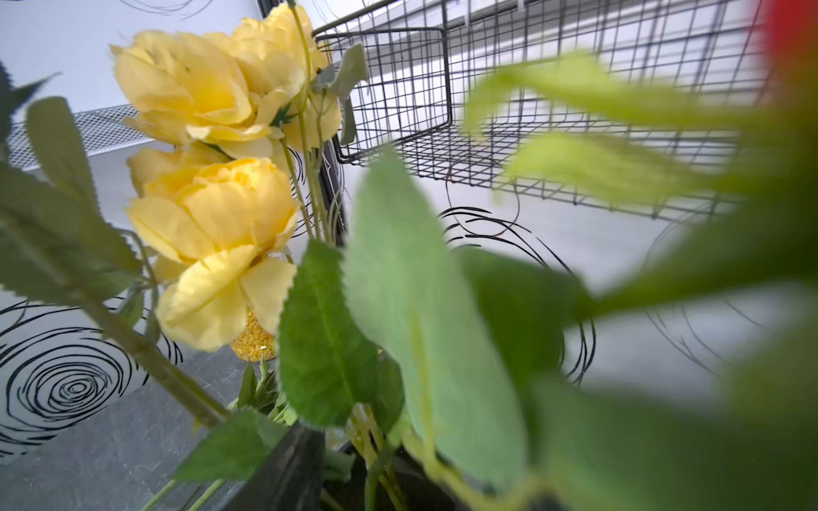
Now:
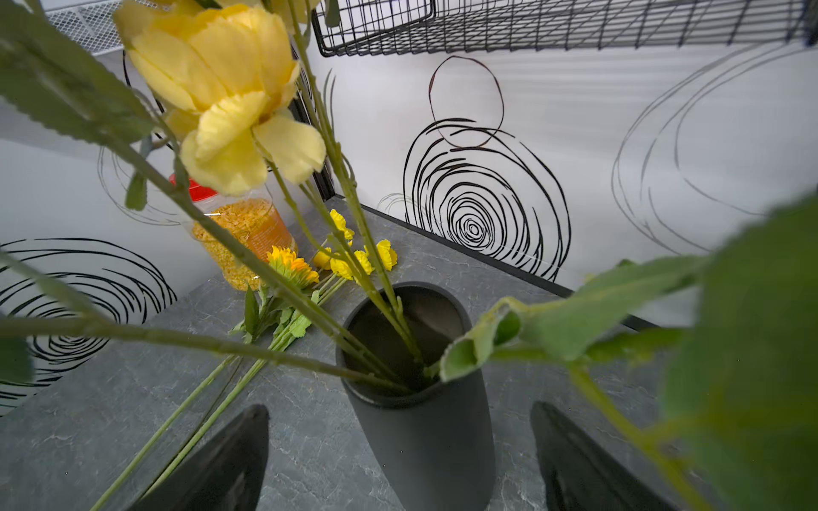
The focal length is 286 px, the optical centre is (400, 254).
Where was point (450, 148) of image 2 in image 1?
[465, 234]
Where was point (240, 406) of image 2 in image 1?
[217, 506]
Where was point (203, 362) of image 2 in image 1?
[190, 441]
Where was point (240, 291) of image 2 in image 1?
[243, 360]
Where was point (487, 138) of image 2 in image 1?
[503, 229]
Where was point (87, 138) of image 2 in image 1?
[54, 298]
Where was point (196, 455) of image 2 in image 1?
on the gripper
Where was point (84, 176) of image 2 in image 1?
hidden
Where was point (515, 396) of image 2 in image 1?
out of view
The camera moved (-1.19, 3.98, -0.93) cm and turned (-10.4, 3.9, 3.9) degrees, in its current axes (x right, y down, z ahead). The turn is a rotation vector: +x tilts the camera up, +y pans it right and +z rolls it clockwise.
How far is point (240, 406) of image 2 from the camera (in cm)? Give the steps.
Same point in image 1: (217, 506)
Lens distortion: small, but non-square pixels can throw off triangulation
Depth ≈ 36.7 cm
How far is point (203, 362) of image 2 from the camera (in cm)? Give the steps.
Same point in image 1: (190, 441)
Lens distortion: small, but non-square pixels can throw off triangulation
Depth ≈ 43.0 cm
